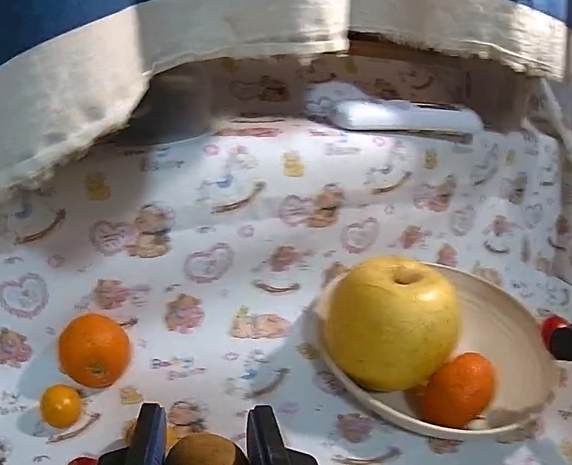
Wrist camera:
(1) Which is nearer to us in this shot, point column 88, row 141 or point column 39, row 338?
(A) point column 88, row 141
(B) point column 39, row 338
Solution: A
(2) How long would a straight line from point column 1, row 216 to point column 83, row 198 be?
(A) 5.5 centimeters
(B) 58.2 centimeters
(C) 26.5 centimeters
(D) 12.0 centimeters
Solution: A
(3) Tell me the distance from the camera to point column 189, row 320.
(A) 19.4 centimeters
(B) 31.1 centimeters
Solution: B
(4) From point column 39, row 338, how far is point column 88, row 141?
(A) 3.8 centimeters
(B) 17.6 centimeters
(C) 8.2 centimeters
Solution: B
